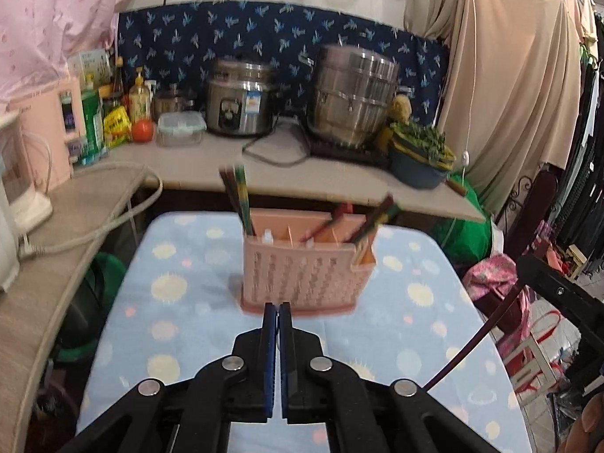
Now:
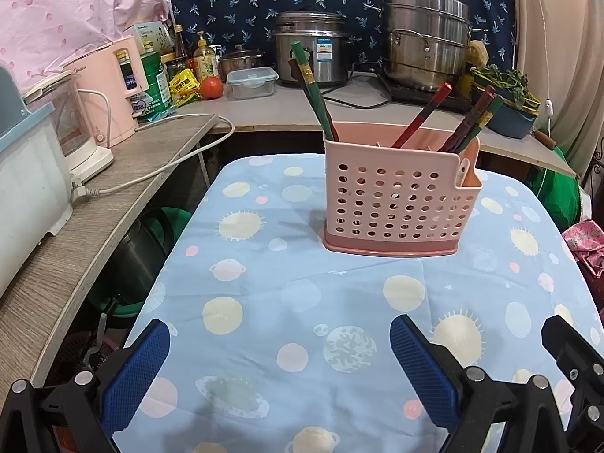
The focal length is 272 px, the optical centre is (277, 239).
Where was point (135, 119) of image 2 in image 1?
[71, 164]
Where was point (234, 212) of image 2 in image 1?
[163, 274]
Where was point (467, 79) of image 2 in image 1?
[386, 133]
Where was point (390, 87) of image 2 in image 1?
[311, 142]
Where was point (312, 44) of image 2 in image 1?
[242, 96]
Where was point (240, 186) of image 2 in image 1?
[167, 247]
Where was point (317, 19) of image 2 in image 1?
[251, 71]
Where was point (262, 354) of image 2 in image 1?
hidden
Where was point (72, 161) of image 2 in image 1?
[16, 209]
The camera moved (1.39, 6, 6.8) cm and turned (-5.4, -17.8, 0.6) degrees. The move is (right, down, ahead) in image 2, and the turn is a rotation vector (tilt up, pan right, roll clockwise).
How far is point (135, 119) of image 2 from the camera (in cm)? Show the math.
Same point in image 1: (71, 164)
Lens distortion: too large to triangulate
Estimated depth ≈ 56.2 cm
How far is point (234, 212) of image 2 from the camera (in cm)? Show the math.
Same point in image 1: (163, 274)
Lens distortion: too large to triangulate
Estimated depth ≈ 40.9 cm
